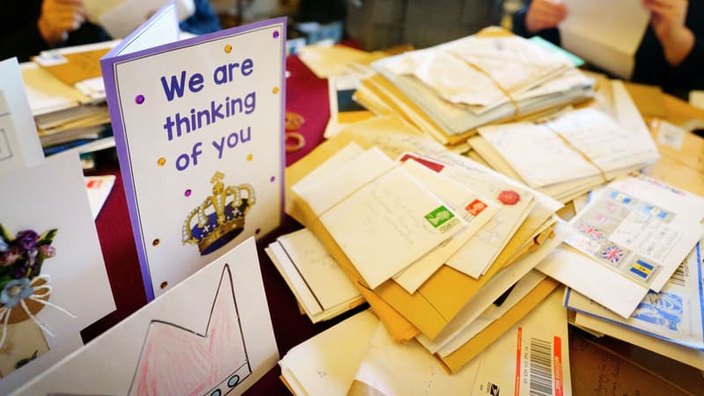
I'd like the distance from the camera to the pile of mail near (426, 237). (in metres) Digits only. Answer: 0.461
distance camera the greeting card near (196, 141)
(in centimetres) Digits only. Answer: 41.7
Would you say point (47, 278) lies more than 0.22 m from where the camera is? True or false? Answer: True.
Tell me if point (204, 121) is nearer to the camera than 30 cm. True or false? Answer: False.
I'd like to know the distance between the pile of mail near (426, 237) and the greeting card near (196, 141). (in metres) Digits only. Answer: 0.193
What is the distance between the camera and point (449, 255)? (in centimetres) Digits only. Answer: 45.1
